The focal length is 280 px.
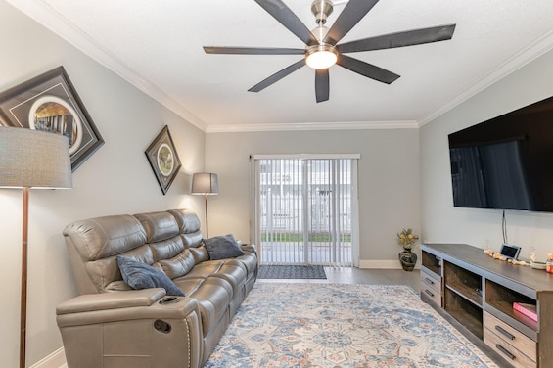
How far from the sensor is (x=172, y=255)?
9.79 feet

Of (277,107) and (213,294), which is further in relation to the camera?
(277,107)

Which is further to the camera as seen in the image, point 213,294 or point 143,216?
point 143,216

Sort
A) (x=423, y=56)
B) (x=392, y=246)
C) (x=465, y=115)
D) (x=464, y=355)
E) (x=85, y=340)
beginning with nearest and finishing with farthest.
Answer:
1. (x=85, y=340)
2. (x=464, y=355)
3. (x=423, y=56)
4. (x=465, y=115)
5. (x=392, y=246)

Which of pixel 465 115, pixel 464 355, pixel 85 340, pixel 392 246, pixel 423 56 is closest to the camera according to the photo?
pixel 85 340

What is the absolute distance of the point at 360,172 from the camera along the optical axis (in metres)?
4.98

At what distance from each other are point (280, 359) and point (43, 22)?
3.03m

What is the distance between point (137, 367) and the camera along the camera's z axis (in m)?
1.71

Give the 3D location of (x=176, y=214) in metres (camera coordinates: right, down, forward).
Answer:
(-1.23, 0.38, 3.42)

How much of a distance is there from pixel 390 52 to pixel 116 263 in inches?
115

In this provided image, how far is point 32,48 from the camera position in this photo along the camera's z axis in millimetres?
1945

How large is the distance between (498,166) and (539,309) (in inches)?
54.8

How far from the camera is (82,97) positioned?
238 cm

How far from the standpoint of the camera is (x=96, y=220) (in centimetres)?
216

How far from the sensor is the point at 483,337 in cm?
222

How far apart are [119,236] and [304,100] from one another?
9.02ft

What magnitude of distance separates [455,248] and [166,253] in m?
3.21

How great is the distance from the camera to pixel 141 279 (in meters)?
2.00

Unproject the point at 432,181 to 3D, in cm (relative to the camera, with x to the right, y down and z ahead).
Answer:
(252, -4, 439)

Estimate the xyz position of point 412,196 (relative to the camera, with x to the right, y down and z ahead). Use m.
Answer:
(2.44, 0.22, 4.87)

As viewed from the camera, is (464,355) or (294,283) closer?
(464,355)

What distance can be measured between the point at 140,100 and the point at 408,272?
4.69 metres

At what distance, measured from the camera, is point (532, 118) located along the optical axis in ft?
7.31
